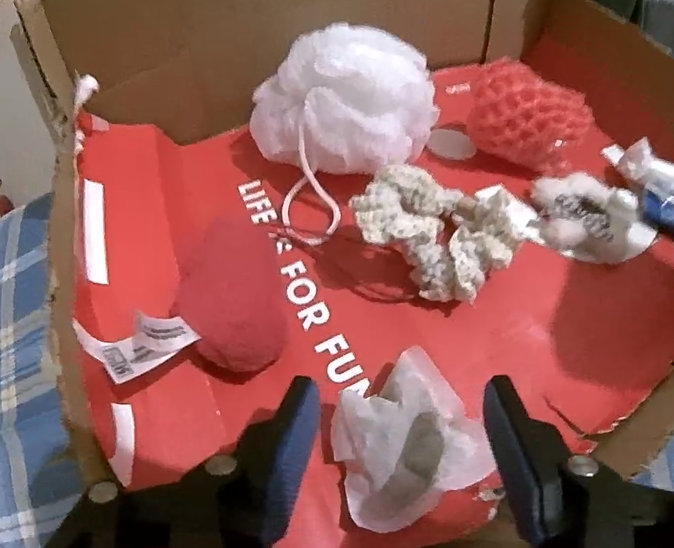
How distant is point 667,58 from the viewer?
189 mm

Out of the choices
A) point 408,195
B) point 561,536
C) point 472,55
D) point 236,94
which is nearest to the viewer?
point 561,536

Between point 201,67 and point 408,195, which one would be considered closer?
point 408,195

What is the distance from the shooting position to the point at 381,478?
0.127 metres

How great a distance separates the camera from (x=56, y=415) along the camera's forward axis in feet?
0.514

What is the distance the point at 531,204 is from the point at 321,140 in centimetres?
11.6

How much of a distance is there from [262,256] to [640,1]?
0.767 meters

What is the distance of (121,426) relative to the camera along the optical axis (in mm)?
118

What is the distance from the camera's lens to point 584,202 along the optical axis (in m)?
0.191

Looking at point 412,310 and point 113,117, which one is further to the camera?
point 113,117

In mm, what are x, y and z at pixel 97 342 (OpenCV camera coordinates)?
(-86, 23, 130)

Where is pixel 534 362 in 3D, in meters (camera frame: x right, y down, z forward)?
(0.081, 0.037, 0.157)

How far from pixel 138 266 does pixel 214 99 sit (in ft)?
0.405

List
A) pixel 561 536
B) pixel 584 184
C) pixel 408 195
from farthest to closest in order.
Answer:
pixel 584 184 > pixel 408 195 > pixel 561 536

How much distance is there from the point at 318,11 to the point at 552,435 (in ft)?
0.794

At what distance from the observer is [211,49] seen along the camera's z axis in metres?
0.206

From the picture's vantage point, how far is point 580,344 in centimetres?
16.0

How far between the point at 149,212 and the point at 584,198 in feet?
0.723

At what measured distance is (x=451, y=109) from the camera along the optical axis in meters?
0.259

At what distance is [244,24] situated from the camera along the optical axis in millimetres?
202

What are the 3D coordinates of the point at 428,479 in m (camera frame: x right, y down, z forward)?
(0.029, 0.070, 0.128)

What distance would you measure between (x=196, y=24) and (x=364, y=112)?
110 millimetres

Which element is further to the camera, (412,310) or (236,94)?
(236,94)
